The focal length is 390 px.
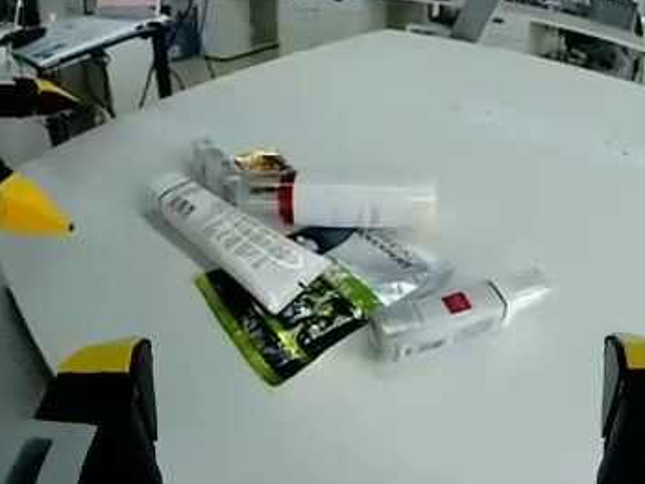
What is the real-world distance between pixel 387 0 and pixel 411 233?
264.4 centimetres

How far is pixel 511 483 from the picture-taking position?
0.161 meters

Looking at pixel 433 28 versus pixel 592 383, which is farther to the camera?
pixel 433 28

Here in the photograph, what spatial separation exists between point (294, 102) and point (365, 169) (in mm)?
232

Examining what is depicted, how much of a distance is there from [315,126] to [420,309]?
0.347 meters

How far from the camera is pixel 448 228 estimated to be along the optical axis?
32.9 cm

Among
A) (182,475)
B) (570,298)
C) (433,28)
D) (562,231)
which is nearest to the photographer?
(182,475)

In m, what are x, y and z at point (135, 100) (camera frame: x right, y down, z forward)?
(-1.024, -0.700, 1.831)

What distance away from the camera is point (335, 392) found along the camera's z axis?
21.8 centimetres

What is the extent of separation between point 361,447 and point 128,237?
0.867ft

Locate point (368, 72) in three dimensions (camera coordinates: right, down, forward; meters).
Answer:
(0.085, -0.326, 0.704)

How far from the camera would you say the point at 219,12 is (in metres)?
3.114

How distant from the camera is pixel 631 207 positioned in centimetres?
33.2

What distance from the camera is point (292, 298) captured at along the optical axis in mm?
268

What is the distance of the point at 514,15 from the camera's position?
1.797m

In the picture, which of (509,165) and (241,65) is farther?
(241,65)

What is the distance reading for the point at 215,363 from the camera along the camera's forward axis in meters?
0.235

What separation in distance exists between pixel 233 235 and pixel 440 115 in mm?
380

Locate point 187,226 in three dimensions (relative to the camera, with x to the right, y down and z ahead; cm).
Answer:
(-11.0, -1.0, 30.7)

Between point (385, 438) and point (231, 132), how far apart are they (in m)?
0.420

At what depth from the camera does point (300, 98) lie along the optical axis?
588 millimetres

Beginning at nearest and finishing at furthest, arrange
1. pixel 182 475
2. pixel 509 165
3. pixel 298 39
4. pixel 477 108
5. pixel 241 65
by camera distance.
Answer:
1. pixel 182 475
2. pixel 509 165
3. pixel 477 108
4. pixel 298 39
5. pixel 241 65

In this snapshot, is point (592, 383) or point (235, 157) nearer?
point (592, 383)
